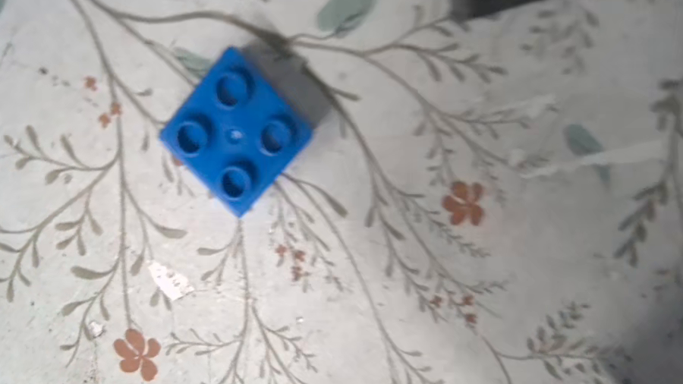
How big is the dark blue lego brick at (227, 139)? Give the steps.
Real size ≈ 3.0 cm
Endpoints: (196, 175), (273, 89)
Size in the image = √((273 - 196)² + (175 - 89)²) = 115 px
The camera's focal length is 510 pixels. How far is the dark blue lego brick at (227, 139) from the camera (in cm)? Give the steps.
Distance from the camera = focal length × real size / size in the image = 510 × 3.0 / 115 = 13.3 cm
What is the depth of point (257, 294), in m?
0.17
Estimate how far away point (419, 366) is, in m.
0.18
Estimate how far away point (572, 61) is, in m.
0.15
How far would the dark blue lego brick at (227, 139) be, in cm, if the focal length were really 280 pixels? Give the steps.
Distance from the camera = focal length × real size / size in the image = 280 × 3.0 / 115 = 7.3 cm
